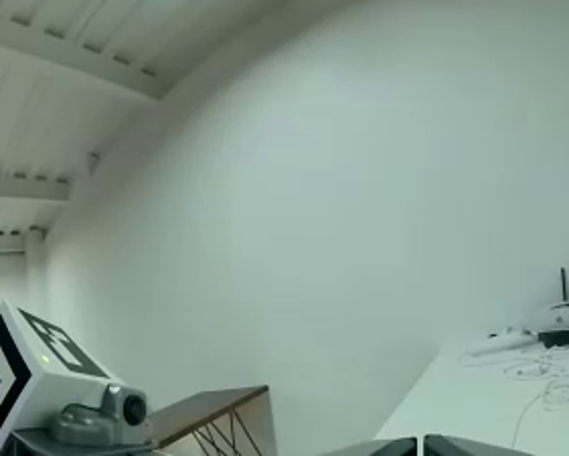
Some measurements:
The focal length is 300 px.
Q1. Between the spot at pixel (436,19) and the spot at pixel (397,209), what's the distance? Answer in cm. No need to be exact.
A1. 90 cm

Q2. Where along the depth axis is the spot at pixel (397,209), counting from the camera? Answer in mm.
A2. 1187 mm

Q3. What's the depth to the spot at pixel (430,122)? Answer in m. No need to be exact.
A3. 1.14 m

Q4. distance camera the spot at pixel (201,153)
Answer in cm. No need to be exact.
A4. 195 cm

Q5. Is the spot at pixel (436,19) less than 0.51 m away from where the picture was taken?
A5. no

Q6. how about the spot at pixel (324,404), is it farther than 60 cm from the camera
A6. yes

